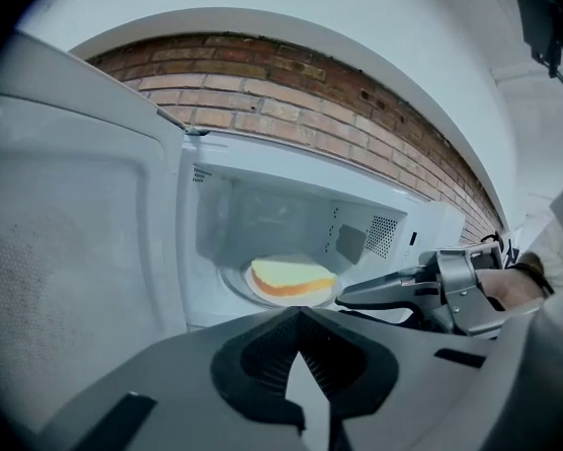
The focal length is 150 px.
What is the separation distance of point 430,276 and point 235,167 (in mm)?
219

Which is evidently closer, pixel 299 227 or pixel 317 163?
pixel 317 163

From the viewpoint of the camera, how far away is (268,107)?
0.381 metres

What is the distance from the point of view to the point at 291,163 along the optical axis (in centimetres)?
14.4

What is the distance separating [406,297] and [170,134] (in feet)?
0.810

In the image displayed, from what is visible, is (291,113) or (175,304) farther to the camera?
(291,113)

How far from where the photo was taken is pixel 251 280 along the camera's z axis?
10.67 inches

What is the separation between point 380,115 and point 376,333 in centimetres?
65.7

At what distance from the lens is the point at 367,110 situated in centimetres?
41.2

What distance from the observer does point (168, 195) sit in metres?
0.116

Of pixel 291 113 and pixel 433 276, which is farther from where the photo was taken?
pixel 291 113

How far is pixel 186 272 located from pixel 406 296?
9.28 inches

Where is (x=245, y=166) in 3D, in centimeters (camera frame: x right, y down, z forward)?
(-3.4, -5.5, 13.9)

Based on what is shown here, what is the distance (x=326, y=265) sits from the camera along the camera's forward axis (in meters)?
0.410

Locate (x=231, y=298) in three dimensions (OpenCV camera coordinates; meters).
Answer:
(-0.077, 0.109, 0.213)

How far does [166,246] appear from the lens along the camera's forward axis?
12.4cm

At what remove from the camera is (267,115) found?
1.265 feet

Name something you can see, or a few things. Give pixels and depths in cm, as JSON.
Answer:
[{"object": "white plate", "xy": [233, 276], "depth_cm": 26.8}]
